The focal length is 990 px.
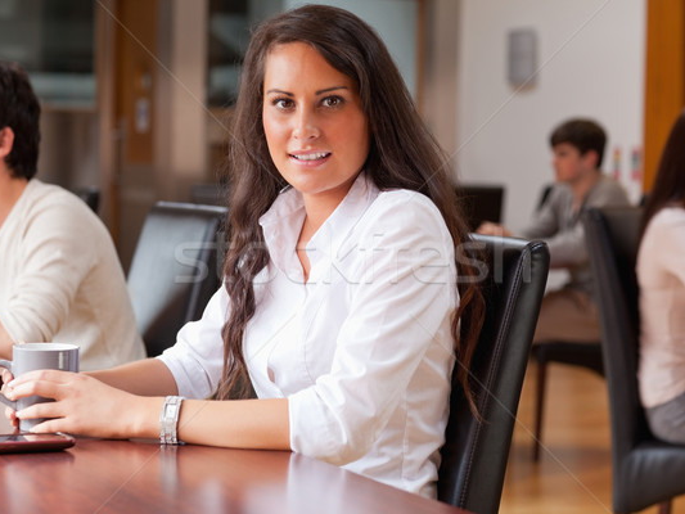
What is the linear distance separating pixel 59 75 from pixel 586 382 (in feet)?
12.8

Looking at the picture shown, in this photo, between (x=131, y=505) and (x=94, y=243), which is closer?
(x=131, y=505)

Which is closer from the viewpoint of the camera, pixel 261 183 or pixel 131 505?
pixel 131 505

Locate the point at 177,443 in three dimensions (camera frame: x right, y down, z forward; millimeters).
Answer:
(-174, 198, 1051)

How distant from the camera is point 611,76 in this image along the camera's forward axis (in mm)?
5544

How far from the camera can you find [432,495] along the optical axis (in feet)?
3.90

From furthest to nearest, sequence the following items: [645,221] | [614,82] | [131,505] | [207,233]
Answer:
[614,82] > [645,221] > [207,233] > [131,505]

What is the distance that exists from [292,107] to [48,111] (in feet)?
18.3

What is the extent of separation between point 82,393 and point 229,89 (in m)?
5.76

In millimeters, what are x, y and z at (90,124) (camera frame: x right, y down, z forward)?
(-1684, -890, 6646)

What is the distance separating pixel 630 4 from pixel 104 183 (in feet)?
11.5

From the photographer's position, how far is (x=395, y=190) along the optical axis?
4.11ft

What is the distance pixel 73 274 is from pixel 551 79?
464 centimetres

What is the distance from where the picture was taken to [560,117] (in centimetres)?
596

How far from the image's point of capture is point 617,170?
549 cm

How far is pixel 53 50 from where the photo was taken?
21.3 ft

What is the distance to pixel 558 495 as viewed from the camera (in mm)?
3031

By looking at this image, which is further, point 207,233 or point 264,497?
point 207,233

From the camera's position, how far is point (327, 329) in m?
1.25

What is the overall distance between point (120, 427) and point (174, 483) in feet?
0.75

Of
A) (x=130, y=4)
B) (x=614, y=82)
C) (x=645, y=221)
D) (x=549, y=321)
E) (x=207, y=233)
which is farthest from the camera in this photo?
(x=130, y=4)

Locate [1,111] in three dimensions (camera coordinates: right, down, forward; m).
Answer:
(-0.70, -0.30, 2.05)

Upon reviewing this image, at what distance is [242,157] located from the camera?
4.84 ft
